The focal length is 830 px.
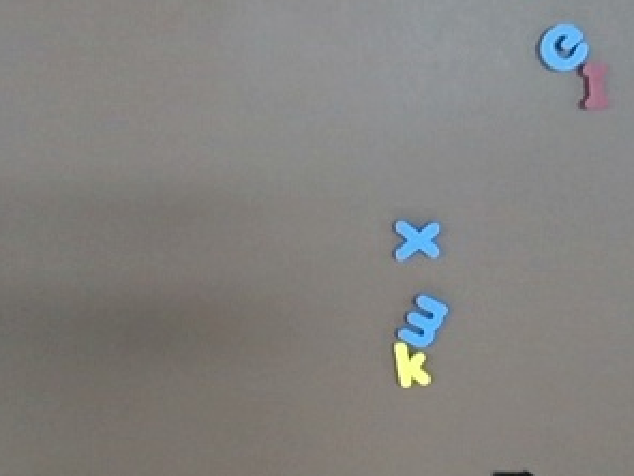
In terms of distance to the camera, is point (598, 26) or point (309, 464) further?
point (309, 464)

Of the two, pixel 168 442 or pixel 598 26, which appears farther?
pixel 168 442

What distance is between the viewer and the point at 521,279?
1.977 feet

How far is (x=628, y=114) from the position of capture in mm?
582

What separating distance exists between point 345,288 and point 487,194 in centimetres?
12.1

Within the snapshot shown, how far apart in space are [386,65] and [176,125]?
0.504 feet

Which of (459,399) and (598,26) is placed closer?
(598,26)

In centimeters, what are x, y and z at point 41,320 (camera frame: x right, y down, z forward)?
(-20.1, 6.0, 60.5)

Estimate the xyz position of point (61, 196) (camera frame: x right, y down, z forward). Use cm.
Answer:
(-18.3, -3.0, 59.0)

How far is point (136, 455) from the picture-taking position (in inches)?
24.53

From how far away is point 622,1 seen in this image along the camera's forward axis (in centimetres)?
56.9

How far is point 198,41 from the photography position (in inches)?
22.50

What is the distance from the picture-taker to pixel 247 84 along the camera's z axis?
577mm

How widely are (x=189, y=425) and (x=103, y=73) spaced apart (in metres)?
0.263

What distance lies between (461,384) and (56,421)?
299 millimetres

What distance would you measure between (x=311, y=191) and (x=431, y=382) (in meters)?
0.165

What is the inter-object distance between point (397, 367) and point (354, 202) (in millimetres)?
125

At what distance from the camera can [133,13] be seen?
0.568 meters

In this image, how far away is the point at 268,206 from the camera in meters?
0.592

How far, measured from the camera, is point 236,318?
0.606m

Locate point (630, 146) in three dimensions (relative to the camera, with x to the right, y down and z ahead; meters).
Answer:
(0.222, -0.065, 0.586)
